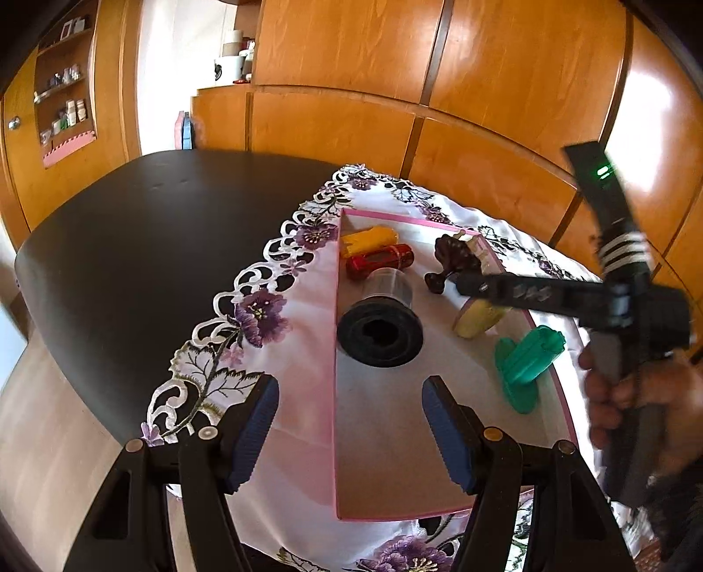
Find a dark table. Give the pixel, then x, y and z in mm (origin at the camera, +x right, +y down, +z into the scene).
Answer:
[145,246], at (-248, -75, 254)

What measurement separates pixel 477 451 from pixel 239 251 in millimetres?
272

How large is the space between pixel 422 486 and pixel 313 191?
0.393 metres

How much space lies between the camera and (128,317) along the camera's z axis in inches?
7.38

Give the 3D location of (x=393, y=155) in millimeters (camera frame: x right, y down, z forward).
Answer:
(89, -303, 475)

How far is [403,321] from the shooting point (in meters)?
0.167

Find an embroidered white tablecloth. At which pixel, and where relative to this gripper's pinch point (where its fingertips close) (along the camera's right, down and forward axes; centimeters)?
(303, 317), offset (-3.6, -2.7, 8.6)

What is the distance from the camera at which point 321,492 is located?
0.131 m

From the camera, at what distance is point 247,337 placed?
0.194 m

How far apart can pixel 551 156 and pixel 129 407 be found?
69.9cm

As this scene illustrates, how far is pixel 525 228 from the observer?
1.572 feet

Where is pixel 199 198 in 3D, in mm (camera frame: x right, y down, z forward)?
(-227, -165, 341)

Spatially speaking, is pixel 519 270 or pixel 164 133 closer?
pixel 519 270

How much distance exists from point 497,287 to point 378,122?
463 mm

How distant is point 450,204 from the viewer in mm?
433

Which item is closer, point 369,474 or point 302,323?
point 369,474

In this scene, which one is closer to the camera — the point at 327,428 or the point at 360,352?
the point at 327,428

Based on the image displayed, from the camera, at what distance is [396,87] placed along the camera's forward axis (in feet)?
1.225

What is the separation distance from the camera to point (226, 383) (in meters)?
0.166
